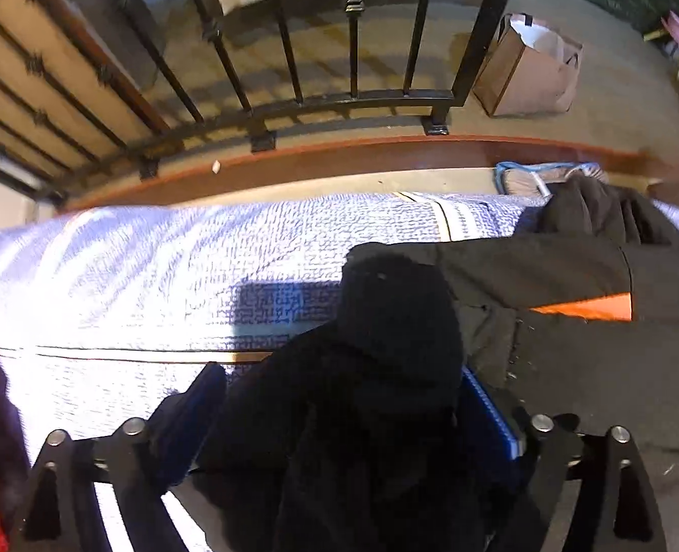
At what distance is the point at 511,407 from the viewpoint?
0.070 meters

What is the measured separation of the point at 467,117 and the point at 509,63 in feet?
0.697

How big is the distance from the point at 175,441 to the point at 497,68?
0.961 meters

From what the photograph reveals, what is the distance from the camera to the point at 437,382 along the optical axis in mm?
94

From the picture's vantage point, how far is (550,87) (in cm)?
59.8

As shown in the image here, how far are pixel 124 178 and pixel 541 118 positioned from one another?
128.8 centimetres

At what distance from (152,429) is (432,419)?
0.085 m

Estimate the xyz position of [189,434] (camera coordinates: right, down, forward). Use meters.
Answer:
(-0.040, 0.043, 0.070)

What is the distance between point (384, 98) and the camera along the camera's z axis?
0.607 meters

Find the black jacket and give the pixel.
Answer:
(591, 366)

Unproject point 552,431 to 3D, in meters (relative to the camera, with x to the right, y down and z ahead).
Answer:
(0.052, 0.038, 0.057)

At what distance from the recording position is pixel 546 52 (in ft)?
1.612

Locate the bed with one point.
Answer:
(135, 280)

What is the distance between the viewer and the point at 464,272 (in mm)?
146

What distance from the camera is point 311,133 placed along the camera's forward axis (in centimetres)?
71.3

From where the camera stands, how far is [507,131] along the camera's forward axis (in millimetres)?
728
